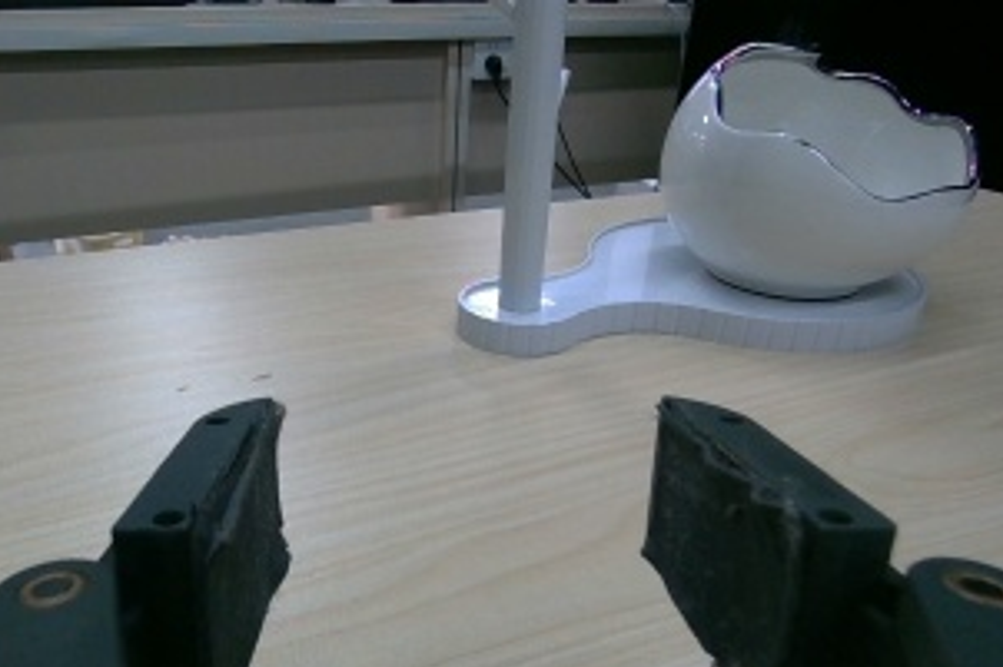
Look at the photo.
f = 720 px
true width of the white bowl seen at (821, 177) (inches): 5.0
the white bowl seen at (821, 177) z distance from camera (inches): 11.7
